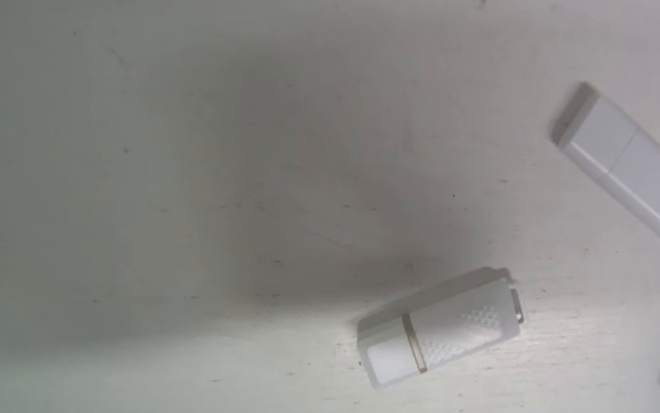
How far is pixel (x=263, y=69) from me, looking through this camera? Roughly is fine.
The camera sees pixel (x=263, y=69) at a depth of 5 in.
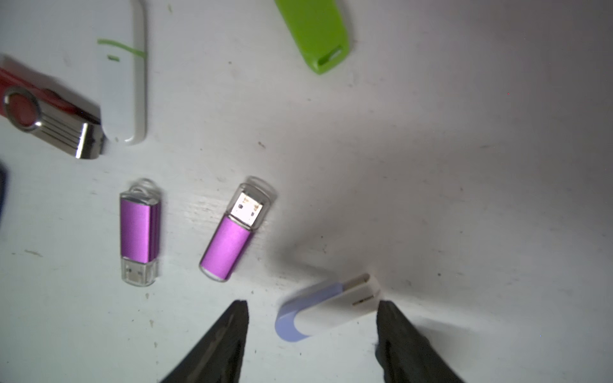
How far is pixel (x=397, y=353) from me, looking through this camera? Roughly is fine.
The camera sees pixel (x=397, y=353) at a depth of 3 in.
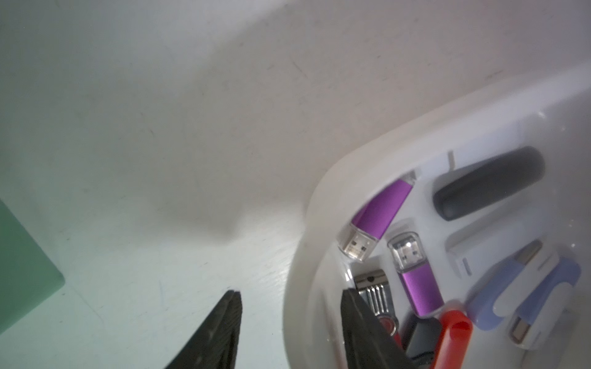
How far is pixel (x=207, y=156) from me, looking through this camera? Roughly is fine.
The camera sees pixel (x=207, y=156) at a depth of 4 in.
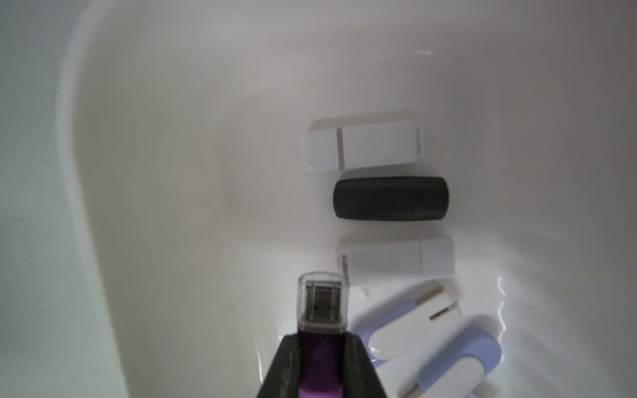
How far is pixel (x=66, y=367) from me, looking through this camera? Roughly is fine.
The camera sees pixel (x=66, y=367) at a depth of 6 in.
